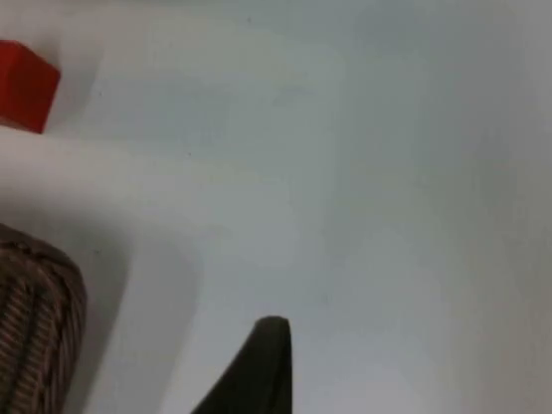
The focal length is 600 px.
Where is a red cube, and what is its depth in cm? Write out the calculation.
Pixel: (27, 85)
Edges: (30, 50), (30, 130)
Size in the image = 130 - 50 = 80 px
Actual size ≈ 5.7 cm
Depth = focal length × actual size / size in the image = 600 × 5.7 / 80 = 42.8 cm
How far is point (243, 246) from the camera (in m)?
0.405
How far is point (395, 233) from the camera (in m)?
0.392
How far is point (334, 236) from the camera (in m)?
0.398
